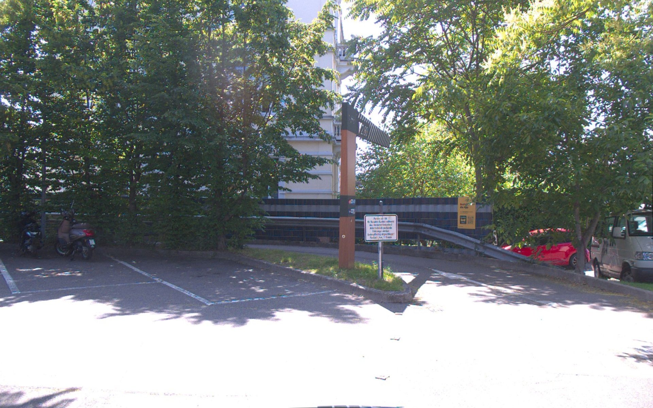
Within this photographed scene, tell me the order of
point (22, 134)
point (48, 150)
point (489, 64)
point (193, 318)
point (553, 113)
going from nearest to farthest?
point (193, 318)
point (489, 64)
point (553, 113)
point (22, 134)
point (48, 150)

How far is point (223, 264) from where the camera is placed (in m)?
13.0

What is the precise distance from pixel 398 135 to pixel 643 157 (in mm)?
8514

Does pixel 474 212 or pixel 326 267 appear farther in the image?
pixel 474 212

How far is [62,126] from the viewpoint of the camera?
13951 millimetres

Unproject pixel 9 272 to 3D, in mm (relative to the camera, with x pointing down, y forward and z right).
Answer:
(1448, 11577, -6806)

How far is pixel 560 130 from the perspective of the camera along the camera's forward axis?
40.7ft

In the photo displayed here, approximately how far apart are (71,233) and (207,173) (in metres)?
3.47

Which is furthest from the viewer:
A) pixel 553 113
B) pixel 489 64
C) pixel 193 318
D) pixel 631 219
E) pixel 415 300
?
pixel 631 219

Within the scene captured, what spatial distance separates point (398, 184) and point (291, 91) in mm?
12411

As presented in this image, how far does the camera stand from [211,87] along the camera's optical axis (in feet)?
46.6

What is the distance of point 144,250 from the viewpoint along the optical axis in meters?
14.6

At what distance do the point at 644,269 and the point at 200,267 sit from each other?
960 centimetres

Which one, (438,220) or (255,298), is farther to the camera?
(438,220)

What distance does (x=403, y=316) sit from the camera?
776cm

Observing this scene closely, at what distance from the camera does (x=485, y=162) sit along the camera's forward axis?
533 inches

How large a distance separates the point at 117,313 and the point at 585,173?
11064mm

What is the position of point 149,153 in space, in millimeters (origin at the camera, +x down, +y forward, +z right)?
(-1185, 14335, -4748)

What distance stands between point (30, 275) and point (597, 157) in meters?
13.2

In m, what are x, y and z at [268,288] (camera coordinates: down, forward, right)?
(1.53, 10.03, -1.16)

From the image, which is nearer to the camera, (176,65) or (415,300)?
(415,300)

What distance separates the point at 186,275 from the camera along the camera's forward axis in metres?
11.3

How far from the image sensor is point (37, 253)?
44.2ft
